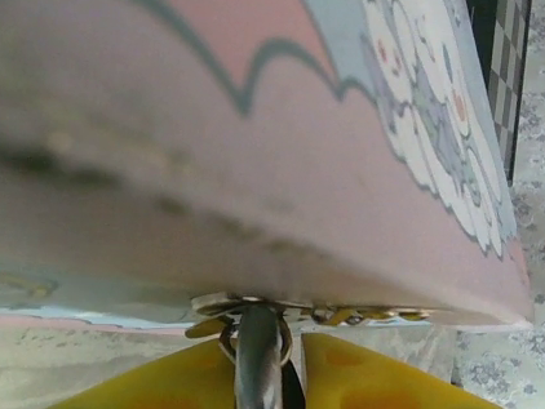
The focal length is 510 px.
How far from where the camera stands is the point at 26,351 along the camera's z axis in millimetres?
138

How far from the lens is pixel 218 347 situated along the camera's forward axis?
3.35 inches

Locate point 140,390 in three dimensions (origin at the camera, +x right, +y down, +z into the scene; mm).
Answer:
(-19, 26, 72)

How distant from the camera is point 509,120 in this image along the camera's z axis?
0.516m

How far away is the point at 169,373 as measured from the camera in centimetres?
7.6

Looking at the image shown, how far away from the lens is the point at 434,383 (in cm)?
7.2

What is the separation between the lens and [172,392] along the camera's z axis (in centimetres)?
7.2

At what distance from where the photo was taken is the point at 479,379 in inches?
27.21

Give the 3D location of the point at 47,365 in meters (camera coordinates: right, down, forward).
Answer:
(-0.064, 0.046, 0.144)

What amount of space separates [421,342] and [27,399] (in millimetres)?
413

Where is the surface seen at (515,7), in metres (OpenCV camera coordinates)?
(0.233, -0.189, 0.474)

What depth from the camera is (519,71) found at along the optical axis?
53.8 cm

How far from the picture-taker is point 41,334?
0.463ft
